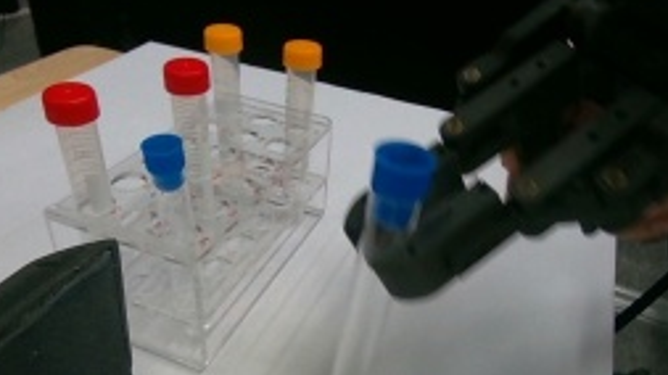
For a 3 centimetres opening, is the blue cap @ <405, 162> narrow enough? Answer yes or no. Answer: Yes.
Estimate the actual length of the blue cap @ <405, 162>. Answer: 2.3 centimetres, roughly.
distance from camera to the blue cap @ <405, 162>? Answer: Close to 15.2 centimetres.
